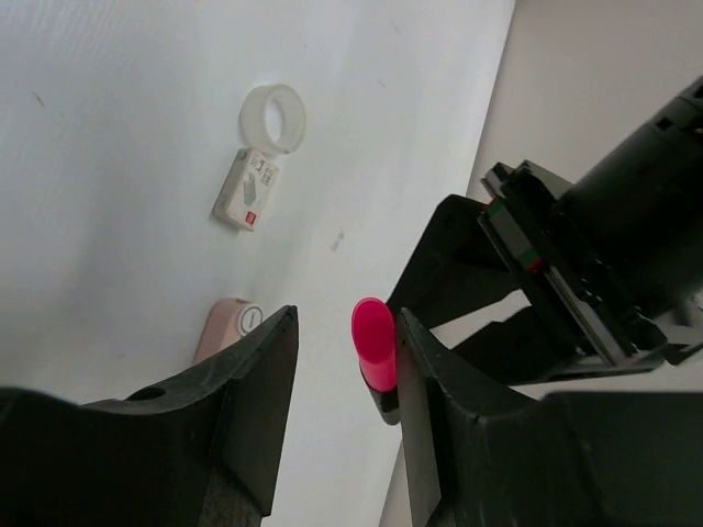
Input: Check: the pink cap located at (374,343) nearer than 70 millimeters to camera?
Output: no
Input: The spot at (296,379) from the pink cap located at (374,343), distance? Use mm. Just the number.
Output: 286
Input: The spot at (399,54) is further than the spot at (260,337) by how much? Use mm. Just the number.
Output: 368
